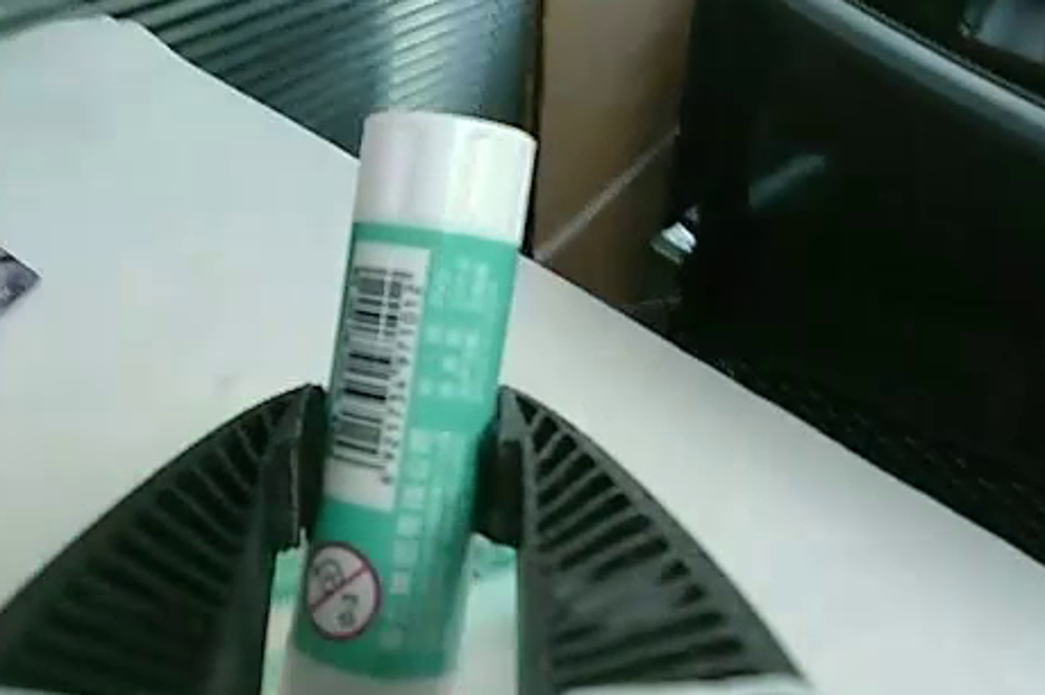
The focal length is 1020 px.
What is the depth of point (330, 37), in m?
1.069
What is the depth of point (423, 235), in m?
0.131
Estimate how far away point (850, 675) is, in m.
0.437
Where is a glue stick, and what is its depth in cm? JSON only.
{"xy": [444, 180], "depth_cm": 13.1}
